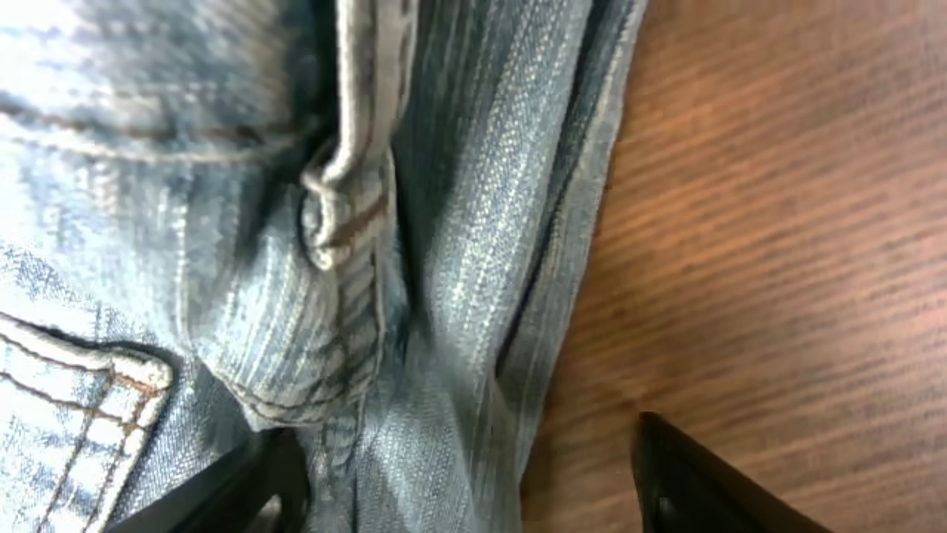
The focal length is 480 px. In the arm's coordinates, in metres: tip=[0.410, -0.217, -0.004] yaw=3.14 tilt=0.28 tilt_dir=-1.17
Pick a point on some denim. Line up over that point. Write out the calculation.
Denim: pixel (431, 252)
Going straight down, the gripper lands at: (469, 437)
Offset right in the picture: about -0.006 m
Offset up in the picture: about 0.038 m
Picture right, in the arm's axes = (cos(yaw), sin(yaw)) = (cos(3.14), sin(3.14)) = (-1.000, 0.002)
Picture up, in the arm's axes = (-sin(yaw), cos(yaw)) = (-0.002, -1.000)
Move = offset right * picture right + offset up * picture up = -0.006 * (-1.000, 0.002) + 0.038 * (-0.002, -1.000) = (0.006, -0.038) m
New position = tip + move = (0.410, -0.217) + (0.006, -0.038) = (0.416, -0.255) m
Length of the move = sqrt(0.006^2 + (-0.038)^2) = 0.038 m
Lined up before moving (within 0.02 m)? 0.038 >= 0.02, so no
